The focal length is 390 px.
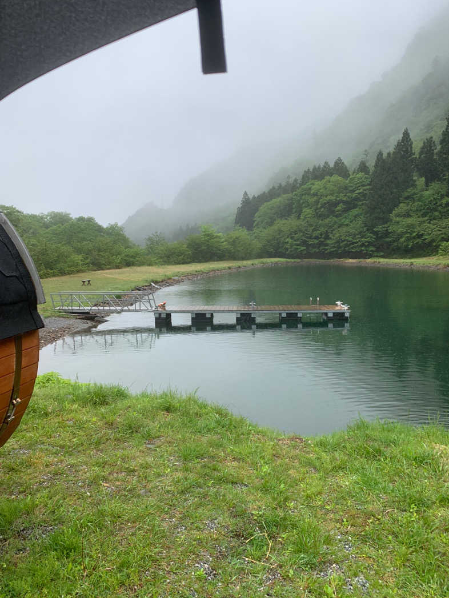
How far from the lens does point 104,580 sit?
199cm

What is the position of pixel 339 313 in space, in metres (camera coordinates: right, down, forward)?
(4.85, 0.59, 16.35)

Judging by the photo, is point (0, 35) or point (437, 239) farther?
point (437, 239)

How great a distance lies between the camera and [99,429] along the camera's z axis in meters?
4.03

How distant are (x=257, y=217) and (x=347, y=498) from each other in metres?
77.6

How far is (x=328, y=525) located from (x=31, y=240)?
38.3m

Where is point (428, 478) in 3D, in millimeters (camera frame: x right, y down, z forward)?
(1632, 1441, 3116)

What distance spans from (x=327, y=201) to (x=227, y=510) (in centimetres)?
6251

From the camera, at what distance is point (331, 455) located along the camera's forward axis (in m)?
3.81

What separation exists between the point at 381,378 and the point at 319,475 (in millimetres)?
6964

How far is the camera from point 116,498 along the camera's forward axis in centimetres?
271

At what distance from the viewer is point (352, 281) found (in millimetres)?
29353

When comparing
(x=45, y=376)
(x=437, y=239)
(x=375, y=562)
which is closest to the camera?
(x=375, y=562)

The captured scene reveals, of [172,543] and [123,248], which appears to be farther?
[123,248]

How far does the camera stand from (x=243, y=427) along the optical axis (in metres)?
4.72

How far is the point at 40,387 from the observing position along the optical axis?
20.3ft

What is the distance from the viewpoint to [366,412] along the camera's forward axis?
24.8 ft

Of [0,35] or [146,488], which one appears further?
[146,488]

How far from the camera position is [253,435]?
14.8 ft

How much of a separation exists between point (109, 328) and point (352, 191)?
174ft

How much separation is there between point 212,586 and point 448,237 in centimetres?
5031

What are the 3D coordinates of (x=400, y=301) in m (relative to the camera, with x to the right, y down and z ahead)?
(8.87, 0.13, 19.53)

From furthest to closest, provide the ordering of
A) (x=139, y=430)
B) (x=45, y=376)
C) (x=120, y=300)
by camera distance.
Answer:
1. (x=120, y=300)
2. (x=45, y=376)
3. (x=139, y=430)
